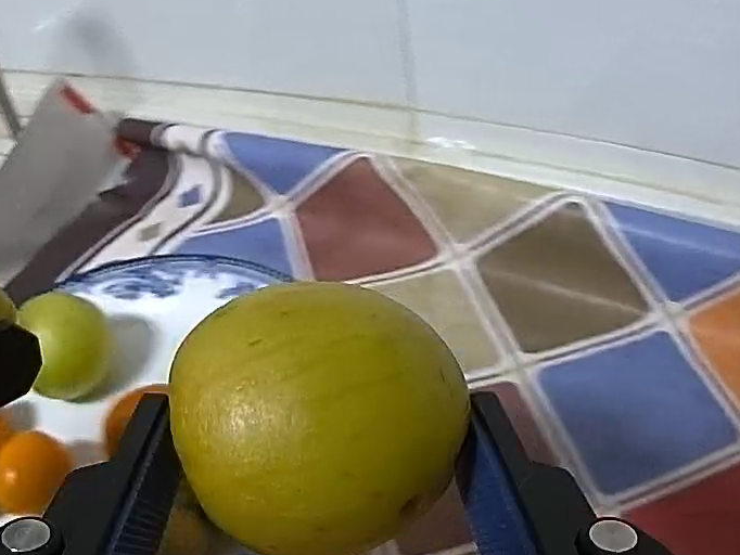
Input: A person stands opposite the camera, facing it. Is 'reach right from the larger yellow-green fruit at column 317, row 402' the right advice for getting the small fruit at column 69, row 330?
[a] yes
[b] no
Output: a
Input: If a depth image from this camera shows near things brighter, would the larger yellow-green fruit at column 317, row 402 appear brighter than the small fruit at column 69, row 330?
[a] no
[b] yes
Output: b
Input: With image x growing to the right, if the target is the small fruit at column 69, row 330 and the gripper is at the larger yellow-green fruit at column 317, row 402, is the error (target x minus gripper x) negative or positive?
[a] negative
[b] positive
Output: a
